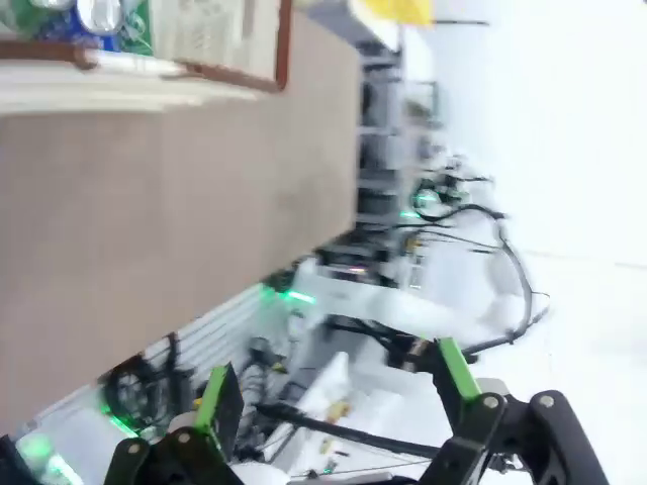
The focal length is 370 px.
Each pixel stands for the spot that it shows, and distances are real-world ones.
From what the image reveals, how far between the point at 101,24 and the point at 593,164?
396.0 centimetres

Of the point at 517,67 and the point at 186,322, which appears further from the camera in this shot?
the point at 517,67

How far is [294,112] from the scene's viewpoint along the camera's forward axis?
92.4 centimetres

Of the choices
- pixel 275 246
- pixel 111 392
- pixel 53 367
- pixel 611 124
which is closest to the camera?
pixel 53 367

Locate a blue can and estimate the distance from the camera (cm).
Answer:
[62,30], 28.4 cm

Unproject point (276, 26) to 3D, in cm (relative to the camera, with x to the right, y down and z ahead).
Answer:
(-4.8, -25.7, 36.7)

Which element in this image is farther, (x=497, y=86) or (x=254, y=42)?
(x=497, y=86)

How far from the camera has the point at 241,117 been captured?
69.5 centimetres

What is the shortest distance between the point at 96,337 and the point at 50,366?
0.086 meters

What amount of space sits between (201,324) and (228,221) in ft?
0.875

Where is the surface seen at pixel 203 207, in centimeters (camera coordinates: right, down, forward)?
(-20.6, -7.7, 63.5)

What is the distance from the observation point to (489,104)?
318.1cm

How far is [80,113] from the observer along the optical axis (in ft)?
1.156

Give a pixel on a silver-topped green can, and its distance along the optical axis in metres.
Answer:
(127, 19), 0.362 metres

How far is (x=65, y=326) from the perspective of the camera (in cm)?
38.0

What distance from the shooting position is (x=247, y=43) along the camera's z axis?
382mm

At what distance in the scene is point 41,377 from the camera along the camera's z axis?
34.2 centimetres

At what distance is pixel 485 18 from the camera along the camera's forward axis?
9.550 feet

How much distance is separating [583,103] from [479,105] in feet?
3.668

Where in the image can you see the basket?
(217, 44)
